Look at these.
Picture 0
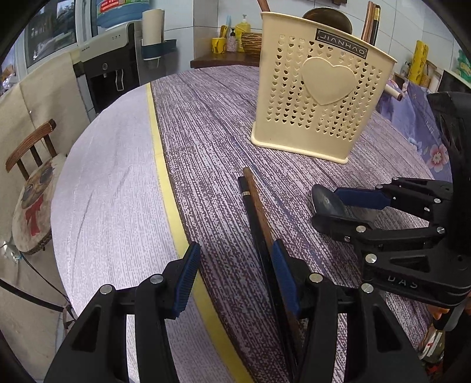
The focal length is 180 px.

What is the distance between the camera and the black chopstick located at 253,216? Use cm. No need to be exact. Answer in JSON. {"estimate_cm": 14}
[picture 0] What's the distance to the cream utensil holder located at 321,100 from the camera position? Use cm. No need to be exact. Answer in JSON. {"estimate_cm": 15}
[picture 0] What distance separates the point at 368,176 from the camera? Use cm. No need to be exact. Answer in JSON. {"estimate_cm": 19}
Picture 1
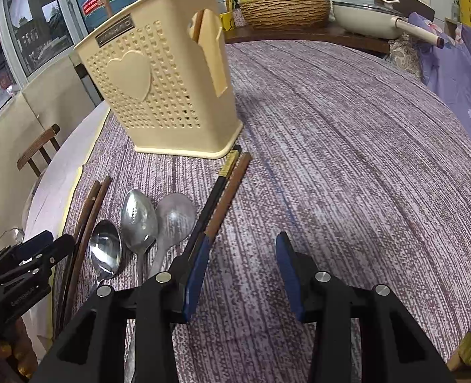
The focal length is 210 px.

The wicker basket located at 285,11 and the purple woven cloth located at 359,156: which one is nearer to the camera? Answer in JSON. {"estimate": "purple woven cloth"}
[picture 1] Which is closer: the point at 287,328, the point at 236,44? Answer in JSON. {"estimate": "point at 287,328"}
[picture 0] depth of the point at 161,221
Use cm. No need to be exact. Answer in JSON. {"estimate_cm": 14}
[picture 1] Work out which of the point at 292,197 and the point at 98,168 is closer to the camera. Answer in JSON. {"estimate": "point at 292,197"}
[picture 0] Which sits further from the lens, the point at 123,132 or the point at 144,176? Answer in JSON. {"estimate": "point at 123,132"}
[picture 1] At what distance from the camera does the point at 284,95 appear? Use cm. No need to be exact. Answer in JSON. {"estimate_cm": 24}
